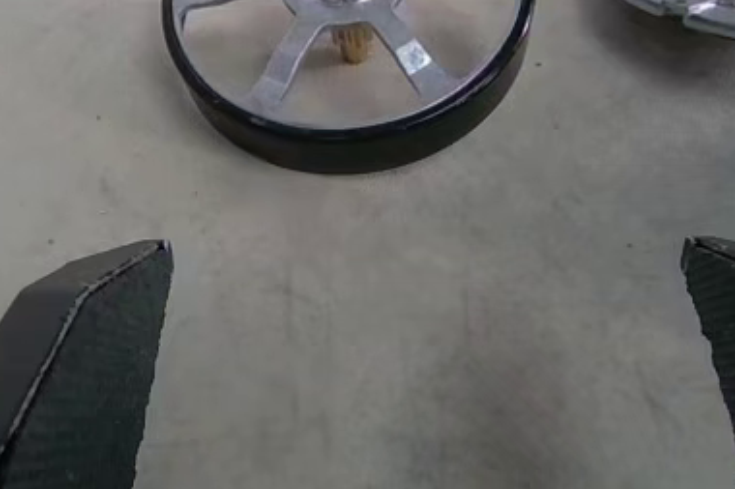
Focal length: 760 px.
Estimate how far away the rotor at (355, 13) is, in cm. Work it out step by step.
Actual size: about 7.4 cm
Endpoints: (161, 13), (530, 13)
Apparent size = 530 - 161 = 369 px
Depth = focal length * actual size / apparent size = 760 * 7.4 / 369 = 15.2 cm
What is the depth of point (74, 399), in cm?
6.9
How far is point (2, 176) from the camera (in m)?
0.15
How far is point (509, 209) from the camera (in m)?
0.15
